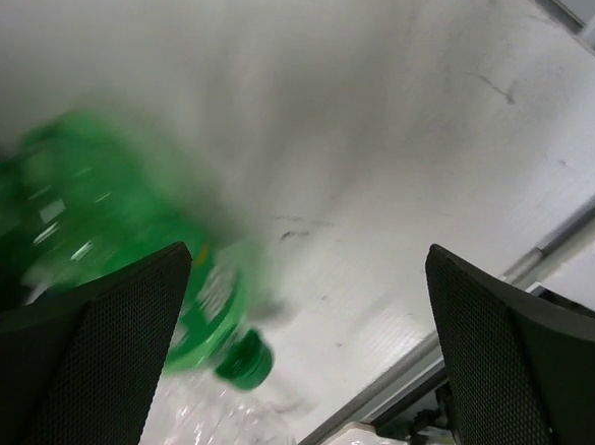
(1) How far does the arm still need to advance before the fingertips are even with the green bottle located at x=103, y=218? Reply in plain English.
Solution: Measured along the approach axis, the fingertips are short of the green bottle located at x=103, y=218 by 2.2 centimeters.
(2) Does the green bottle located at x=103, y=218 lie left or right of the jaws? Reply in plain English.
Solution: Measured against the claw, the green bottle located at x=103, y=218 lies left.
